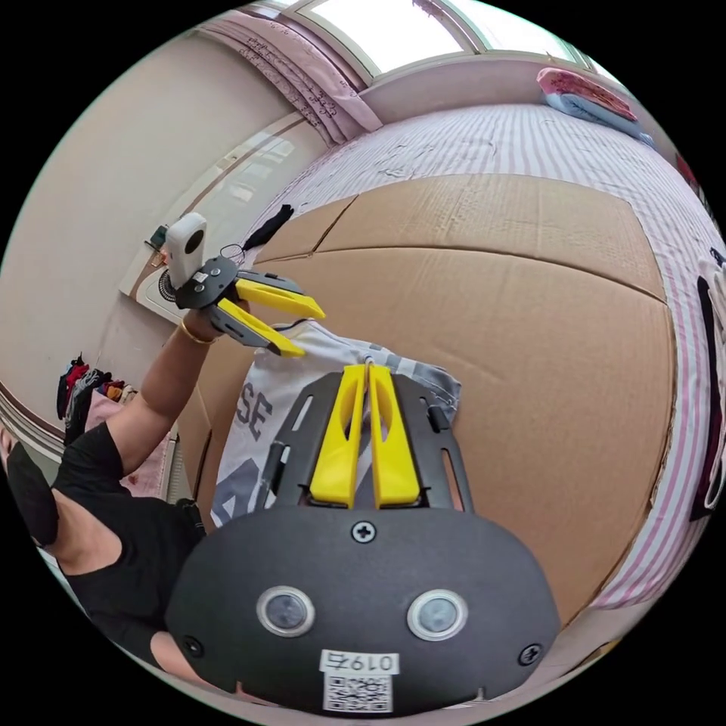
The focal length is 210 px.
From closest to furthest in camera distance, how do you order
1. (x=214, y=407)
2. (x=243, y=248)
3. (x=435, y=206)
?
(x=435, y=206) < (x=214, y=407) < (x=243, y=248)

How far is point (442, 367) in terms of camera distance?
25.9 centimetres

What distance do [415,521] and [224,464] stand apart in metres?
0.555

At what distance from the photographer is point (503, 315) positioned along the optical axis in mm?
236

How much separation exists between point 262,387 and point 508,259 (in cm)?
50.4

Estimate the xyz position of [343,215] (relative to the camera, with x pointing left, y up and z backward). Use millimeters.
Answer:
(65, 511, -600)

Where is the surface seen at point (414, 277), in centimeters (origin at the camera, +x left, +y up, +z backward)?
(-8.9, 15.5, -33.9)

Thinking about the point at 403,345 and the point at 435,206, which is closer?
the point at 403,345

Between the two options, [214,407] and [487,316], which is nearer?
[487,316]

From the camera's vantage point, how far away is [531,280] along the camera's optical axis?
22.7 centimetres

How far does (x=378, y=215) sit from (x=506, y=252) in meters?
0.374

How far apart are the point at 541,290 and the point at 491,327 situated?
0.313ft

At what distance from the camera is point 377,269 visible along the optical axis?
397 millimetres

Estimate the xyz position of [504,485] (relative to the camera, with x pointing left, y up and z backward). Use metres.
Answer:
(-0.146, -0.121, -0.170)

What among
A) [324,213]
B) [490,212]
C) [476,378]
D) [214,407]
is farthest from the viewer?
[324,213]

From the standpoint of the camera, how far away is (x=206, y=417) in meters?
0.597

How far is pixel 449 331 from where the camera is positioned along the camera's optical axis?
0.270m

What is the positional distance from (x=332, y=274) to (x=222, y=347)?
55.4 centimetres

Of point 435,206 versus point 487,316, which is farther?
point 435,206

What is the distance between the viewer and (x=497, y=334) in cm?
23.3

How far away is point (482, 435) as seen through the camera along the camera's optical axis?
20.4 cm

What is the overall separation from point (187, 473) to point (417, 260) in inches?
40.13

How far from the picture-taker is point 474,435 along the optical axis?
0.208 meters
